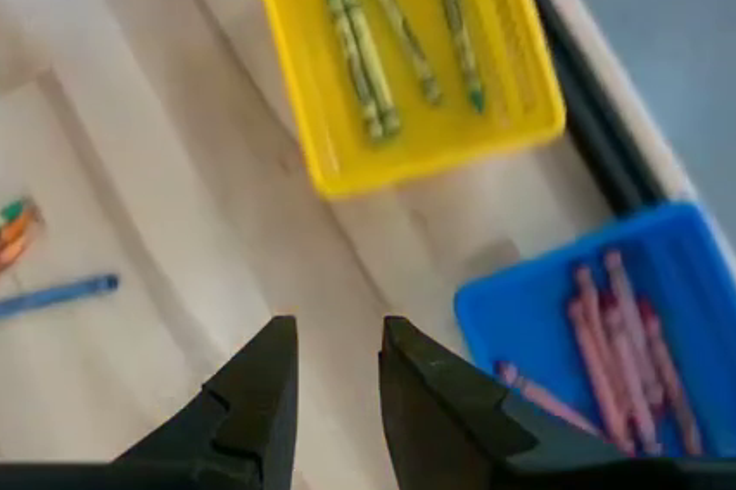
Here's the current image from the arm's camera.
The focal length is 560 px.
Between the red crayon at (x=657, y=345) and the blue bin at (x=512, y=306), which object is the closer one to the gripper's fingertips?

The blue bin.

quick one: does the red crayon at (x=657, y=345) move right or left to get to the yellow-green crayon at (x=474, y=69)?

Left.

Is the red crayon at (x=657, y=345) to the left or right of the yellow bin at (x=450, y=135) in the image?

Right.

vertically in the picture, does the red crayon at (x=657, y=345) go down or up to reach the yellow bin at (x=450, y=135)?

Up.

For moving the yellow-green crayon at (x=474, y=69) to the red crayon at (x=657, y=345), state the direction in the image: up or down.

Down.

